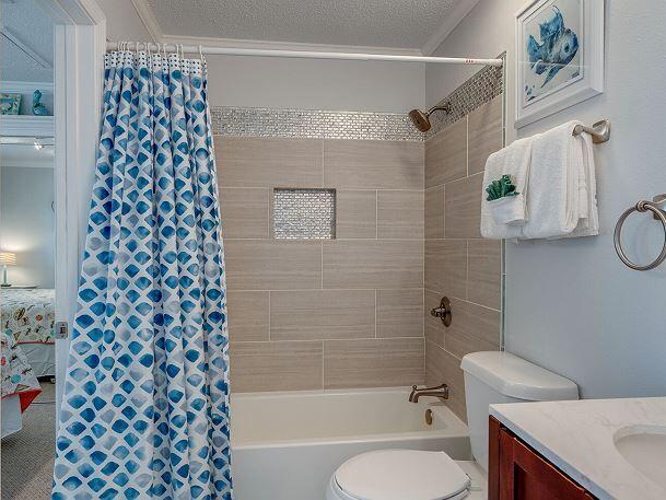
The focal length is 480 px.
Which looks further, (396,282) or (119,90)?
(396,282)

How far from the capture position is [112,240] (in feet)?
5.24

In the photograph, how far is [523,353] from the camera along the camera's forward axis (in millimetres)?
1852

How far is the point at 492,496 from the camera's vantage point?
3.29 feet

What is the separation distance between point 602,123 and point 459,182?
3.42ft

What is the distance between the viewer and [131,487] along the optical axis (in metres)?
1.59

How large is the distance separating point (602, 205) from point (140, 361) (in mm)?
1527

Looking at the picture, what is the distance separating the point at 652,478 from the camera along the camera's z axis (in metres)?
0.89

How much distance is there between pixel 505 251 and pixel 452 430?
0.91 m

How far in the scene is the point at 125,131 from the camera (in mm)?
1658

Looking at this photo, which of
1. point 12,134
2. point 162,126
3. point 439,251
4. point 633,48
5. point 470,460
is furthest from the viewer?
point 12,134

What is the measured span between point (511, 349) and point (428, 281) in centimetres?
98

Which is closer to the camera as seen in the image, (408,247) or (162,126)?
(162,126)

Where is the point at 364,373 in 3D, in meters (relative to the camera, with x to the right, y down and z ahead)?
(0.19, 0.75, 2.91)

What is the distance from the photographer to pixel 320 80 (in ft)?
9.40

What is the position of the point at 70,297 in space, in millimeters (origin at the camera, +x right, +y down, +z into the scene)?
(-919, 165, 1669)

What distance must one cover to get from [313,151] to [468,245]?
109 centimetres

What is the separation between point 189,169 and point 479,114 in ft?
4.38

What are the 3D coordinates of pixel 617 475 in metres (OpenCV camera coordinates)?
(0.42, 0.33, 0.71)

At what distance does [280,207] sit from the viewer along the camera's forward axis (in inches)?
112

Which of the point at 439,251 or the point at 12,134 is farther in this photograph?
the point at 12,134

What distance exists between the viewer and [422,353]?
117 inches

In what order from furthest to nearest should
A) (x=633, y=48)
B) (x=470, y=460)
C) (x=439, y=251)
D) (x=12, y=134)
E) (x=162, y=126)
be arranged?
(x=12, y=134)
(x=439, y=251)
(x=470, y=460)
(x=162, y=126)
(x=633, y=48)
